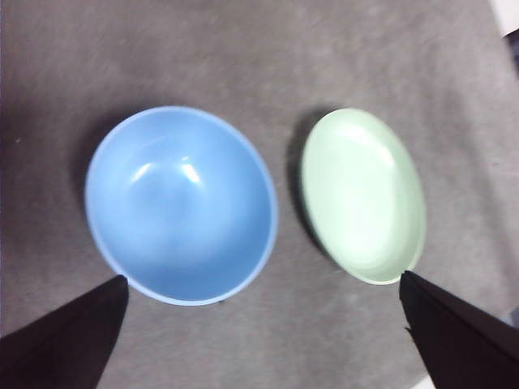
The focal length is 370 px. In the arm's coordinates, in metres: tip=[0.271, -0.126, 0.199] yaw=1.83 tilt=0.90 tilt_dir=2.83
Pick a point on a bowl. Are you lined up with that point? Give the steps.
Bowl: pixel (181, 202)
Where the gripper would land if lowered straight down: (126, 312)
Offset right in the picture: about 0.030 m
Offset up in the picture: about 0.086 m
Picture right, in the arm's axes = (cos(yaw), sin(yaw)) = (cos(1.83), sin(1.83)) = (-0.256, 0.967)
Picture up, in the arm's axes = (-sin(yaw), cos(yaw)) = (-0.967, -0.256)
Move = offset right * picture right + offset up * picture up = 0.030 * (-0.256, 0.967) + 0.086 * (-0.967, -0.256) = (-0.091, 0.007) m
Goal = tip + move = (0.271, -0.126) + (-0.091, 0.007) = (0.180, -0.119) m
Length of the move = sqrt((-0.091)^2 + 0.007^2) = 0.091 m
Lined up (within 0.02 m)? 0.091 >= 0.02, so no
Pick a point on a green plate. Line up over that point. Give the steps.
Green plate: pixel (362, 194)
Where the gripper would land if lowered straight down: (126, 312)
Offset right in the picture: about 0.253 m
Offset up in the picture: about 0.140 m
Picture right, in the arm's axes = (cos(yaw), sin(yaw)) = (cos(1.83), sin(1.83)) = (-0.256, 0.967)
Picture up, in the arm's axes = (-sin(yaw), cos(yaw)) = (-0.967, -0.256)
Move = offset right * picture right + offset up * picture up = 0.253 * (-0.256, 0.967) + 0.140 * (-0.967, -0.256) = (-0.200, 0.209) m
Goal = tip + move = (0.271, -0.126) + (-0.200, 0.209) = (0.071, 0.083) m
Length of the move = sqrt((-0.200)^2 + 0.209^2) = 0.289 m
Lined up to begin with (within 0.02 m)? 0.289 >= 0.02, so no
